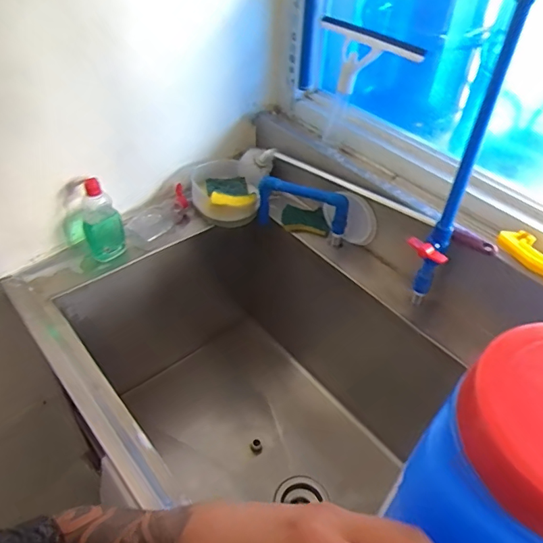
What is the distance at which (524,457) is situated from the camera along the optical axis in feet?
0.80

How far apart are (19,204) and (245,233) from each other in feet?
1.39

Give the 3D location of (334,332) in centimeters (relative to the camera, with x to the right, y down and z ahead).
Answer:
(17.0, 16.4, 129.9)

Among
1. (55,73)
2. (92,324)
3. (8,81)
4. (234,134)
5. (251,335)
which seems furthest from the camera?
(251,335)

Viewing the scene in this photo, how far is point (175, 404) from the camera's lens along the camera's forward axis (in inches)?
45.55

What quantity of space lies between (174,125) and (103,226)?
1.237ft

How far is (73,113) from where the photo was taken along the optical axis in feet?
2.93

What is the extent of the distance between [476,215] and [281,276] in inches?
19.82

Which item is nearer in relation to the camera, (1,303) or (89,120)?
(1,303)

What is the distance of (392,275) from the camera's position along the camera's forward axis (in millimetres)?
956

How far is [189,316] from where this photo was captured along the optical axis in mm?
1102

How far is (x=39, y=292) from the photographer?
80.9 centimetres

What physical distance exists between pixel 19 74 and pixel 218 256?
1.575ft

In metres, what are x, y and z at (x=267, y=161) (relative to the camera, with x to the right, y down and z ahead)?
(-0.009, -0.233, 1.021)

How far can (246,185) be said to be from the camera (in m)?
1.04

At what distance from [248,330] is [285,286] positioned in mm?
162

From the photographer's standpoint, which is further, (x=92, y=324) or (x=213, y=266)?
(x=213, y=266)

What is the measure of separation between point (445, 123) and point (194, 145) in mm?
584

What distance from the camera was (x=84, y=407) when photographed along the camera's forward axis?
0.70m

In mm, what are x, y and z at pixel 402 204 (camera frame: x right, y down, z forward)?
(228, -117, 841)

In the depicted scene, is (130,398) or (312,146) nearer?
(312,146)

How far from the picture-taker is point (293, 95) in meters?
1.02

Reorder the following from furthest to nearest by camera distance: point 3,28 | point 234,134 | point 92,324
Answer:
point 234,134 → point 92,324 → point 3,28
